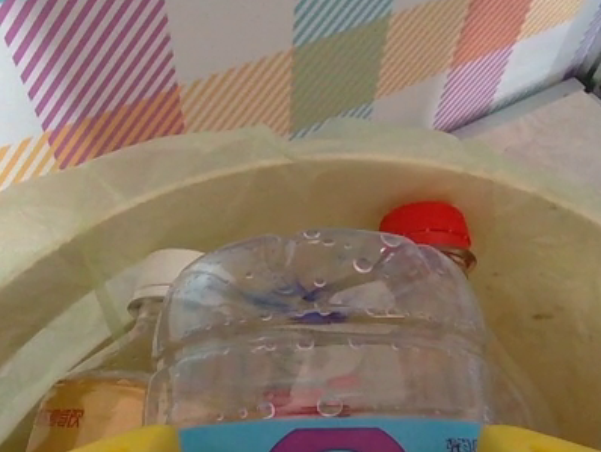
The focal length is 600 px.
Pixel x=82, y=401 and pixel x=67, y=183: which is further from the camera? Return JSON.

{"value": "pixel x=67, y=183"}

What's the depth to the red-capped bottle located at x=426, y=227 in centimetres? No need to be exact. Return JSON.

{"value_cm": 18}

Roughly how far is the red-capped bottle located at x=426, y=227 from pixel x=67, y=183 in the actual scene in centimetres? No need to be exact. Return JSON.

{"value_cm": 11}

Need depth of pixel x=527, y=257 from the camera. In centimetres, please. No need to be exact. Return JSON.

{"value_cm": 19}

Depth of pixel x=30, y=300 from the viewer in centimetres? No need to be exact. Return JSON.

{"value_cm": 16}

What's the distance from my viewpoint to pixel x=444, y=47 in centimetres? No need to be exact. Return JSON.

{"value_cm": 52}

